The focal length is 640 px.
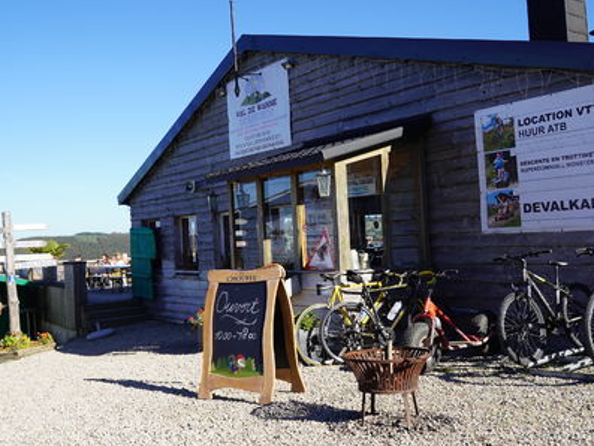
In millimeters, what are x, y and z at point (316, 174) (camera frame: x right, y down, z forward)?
(249, -634, 8306)

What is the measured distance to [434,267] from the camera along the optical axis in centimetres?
862

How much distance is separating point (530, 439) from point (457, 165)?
4594 mm

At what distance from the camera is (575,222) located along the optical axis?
7.24m

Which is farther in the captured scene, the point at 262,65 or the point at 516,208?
the point at 262,65

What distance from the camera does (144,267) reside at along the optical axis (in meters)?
15.1

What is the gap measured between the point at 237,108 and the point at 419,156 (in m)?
5.11

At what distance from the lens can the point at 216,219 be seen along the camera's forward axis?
13073 mm

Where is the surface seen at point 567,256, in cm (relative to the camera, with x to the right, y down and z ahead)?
(304, 38, 734)

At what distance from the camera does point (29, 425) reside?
584 cm

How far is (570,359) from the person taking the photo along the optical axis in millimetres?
6722

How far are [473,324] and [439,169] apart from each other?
2359 millimetres

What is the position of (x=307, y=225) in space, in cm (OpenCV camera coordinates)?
(14, 3, 858)

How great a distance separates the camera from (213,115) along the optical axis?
1343 cm

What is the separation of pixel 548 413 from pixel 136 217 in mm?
12890

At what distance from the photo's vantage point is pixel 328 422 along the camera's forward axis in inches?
197

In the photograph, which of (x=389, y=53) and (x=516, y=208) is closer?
(x=516, y=208)

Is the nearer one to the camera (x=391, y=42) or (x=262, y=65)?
(x=391, y=42)

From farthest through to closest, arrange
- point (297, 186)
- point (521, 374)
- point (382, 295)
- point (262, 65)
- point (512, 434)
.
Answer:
point (262, 65)
point (297, 186)
point (382, 295)
point (521, 374)
point (512, 434)

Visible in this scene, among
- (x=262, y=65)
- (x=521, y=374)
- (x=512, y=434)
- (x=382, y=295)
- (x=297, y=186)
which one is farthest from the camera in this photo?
(x=262, y=65)

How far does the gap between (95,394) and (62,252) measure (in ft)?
60.8

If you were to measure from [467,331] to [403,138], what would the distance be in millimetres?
2813

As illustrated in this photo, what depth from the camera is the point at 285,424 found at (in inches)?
201
